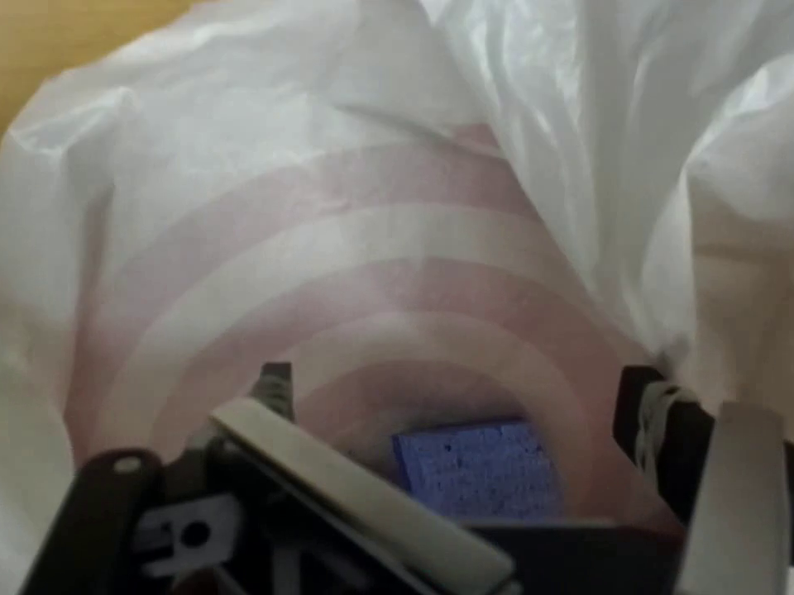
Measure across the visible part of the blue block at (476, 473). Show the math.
Actual span ≈ 6.0 cm
Edges: (401, 479), (552, 467)
Apparent span = √((552 - 401)² + (479 - 467)²) = 151 px
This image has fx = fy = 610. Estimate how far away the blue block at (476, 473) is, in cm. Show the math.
Depth = focal length × actual span / apparent span = 610 × 6.0 / 151 = 24.2 cm
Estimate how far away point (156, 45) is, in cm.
18.7
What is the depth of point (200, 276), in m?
0.223
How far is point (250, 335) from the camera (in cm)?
23.3
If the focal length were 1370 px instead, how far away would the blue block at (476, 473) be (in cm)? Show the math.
Depth = focal length × actual span / apparent span = 1370 × 6.0 / 151 = 54.4 cm
